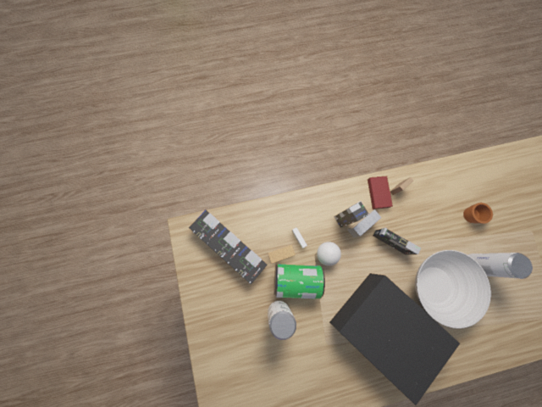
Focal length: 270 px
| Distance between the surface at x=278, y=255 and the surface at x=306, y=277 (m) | 0.10 |
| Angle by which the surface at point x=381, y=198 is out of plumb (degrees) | 90 |
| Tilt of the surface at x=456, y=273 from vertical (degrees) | 37 |
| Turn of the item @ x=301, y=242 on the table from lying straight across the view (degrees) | 60 |
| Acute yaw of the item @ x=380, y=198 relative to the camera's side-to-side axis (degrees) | 84 |
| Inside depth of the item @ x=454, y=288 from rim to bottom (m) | 0.07 |
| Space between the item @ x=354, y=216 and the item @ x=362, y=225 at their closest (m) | 0.01 |
